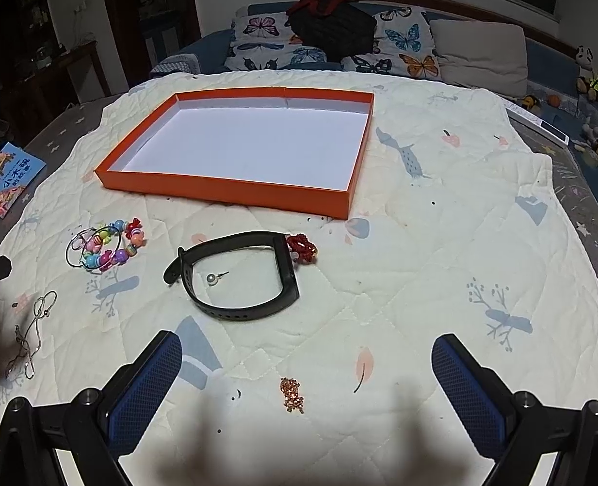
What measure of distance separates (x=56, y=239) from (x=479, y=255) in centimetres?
42.6

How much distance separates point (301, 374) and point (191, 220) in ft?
0.547

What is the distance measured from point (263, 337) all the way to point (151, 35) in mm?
3451

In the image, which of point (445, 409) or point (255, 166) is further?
point (255, 166)

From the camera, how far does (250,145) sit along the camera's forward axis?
1.043 feet

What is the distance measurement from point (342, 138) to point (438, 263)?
0.177 meters

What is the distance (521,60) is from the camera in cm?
113.6

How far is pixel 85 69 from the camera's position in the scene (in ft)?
6.365

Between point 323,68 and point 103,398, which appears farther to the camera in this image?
point 323,68

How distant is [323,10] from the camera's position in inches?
49.46

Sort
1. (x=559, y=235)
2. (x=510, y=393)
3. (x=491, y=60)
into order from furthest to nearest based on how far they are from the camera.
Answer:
(x=491, y=60), (x=559, y=235), (x=510, y=393)

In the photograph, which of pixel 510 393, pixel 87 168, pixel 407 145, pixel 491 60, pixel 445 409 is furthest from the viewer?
pixel 491 60

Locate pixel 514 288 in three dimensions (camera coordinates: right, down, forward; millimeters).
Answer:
(167, 35, 184)

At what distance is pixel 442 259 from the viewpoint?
0.681 feet

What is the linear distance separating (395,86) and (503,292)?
0.376m

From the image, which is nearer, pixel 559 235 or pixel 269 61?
pixel 559 235

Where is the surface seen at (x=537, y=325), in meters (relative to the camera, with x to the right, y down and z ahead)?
(0.176, 0.061, 0.162)

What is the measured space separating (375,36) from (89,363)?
1748 millimetres

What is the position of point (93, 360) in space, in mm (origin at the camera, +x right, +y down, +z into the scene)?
(-153, 86, 170)

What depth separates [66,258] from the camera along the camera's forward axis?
0.239m

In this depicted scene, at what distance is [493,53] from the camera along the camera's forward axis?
45.99 inches

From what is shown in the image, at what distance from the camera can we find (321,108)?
354 mm

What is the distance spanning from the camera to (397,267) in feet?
0.677
